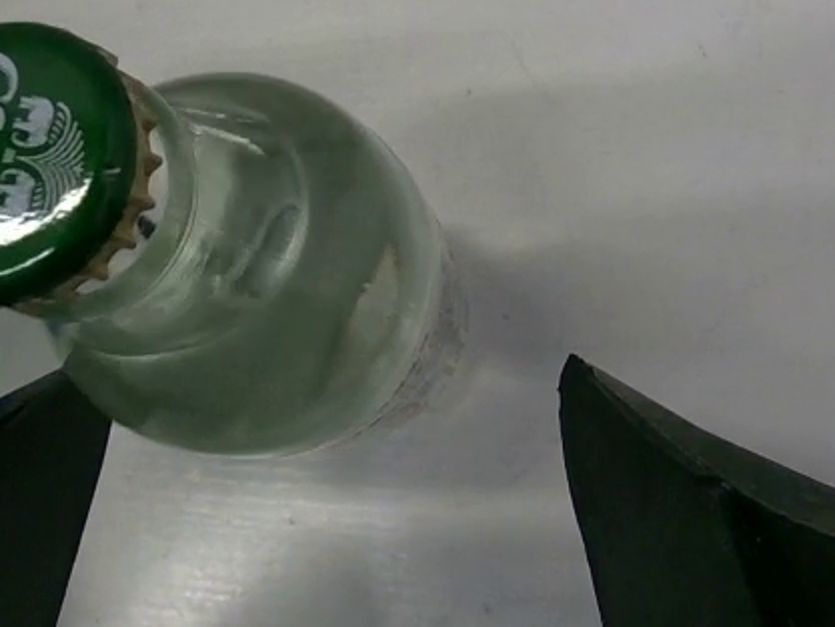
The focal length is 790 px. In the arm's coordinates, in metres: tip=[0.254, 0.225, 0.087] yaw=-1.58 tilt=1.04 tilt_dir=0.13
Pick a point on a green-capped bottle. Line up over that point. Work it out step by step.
Green-capped bottle: pixel (245, 291)
Spot straight below the gripper: (332, 384)
Error right in the image ≈ 0.006 m (as if seen from straight overhead; perspective puts the point's pixel left of the landing spot)
Error up in the image ≈ 0.010 m
Image right, in the arm's axes = (cos(yaw), sin(yaw)) = (cos(-1.58), sin(-1.58)) = (-0.009, -1.000)
Image up, in the arm's axes = (-sin(yaw), cos(yaw)) = (1.000, -0.009)
Move = error right · image right + error up · image up = 0.006 · (-0.009, -1.000) + 0.010 · (1.000, -0.009) = (0.010, -0.006) m
Goal = tip + move = (0.254, 0.225) + (0.010, -0.006) = (0.264, 0.219) m
Distance to move = √(0.010² + (-0.006)²) = 0.012 m
Lined up before moving (within 0.02 m)? 0.012 < 0.02, so yes
